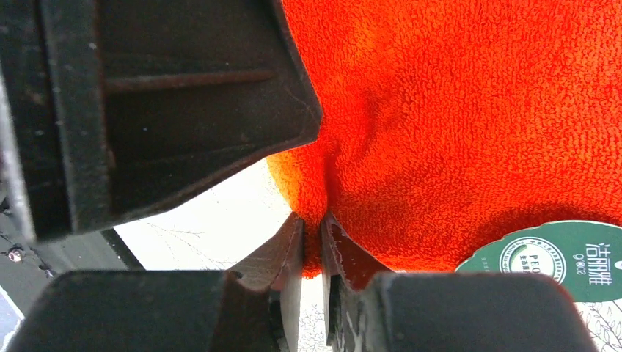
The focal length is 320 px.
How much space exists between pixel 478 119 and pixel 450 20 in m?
0.037

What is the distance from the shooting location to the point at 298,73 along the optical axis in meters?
0.091

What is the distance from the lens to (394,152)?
0.130 metres

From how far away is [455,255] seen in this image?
0.428ft

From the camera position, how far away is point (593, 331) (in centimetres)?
13.3

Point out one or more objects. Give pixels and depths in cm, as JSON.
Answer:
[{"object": "green round label", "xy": [564, 253], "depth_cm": 11.5}]

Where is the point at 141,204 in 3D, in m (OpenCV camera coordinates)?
(-0.031, 0.004, 0.057)

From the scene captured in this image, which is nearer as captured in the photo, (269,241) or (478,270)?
(269,241)

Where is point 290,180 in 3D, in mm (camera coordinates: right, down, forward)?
(-10, 0, 131)

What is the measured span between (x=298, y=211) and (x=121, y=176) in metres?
0.081

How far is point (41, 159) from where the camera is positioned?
0.039 meters

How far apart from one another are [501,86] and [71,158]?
0.129m

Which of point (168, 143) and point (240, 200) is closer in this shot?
point (168, 143)

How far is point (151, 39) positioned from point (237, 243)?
0.135 metres

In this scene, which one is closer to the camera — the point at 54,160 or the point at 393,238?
the point at 54,160

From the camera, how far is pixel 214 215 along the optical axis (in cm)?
17.6

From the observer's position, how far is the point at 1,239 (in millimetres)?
231

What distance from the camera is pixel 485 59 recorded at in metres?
0.115
